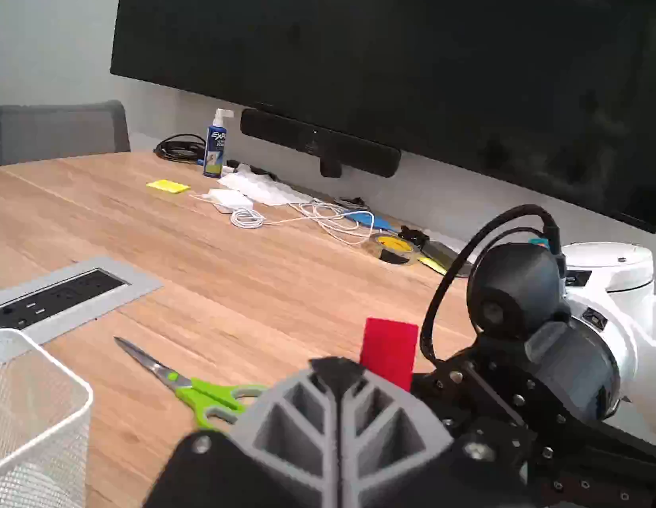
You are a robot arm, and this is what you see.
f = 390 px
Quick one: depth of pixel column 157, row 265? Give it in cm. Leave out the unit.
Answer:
56.1
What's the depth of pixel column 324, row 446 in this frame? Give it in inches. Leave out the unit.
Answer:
3.0
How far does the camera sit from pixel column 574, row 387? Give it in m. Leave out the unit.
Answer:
0.155
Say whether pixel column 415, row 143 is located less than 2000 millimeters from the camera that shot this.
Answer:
Yes
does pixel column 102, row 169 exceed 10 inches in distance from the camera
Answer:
Yes
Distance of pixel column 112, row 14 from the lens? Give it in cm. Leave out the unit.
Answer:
129.9
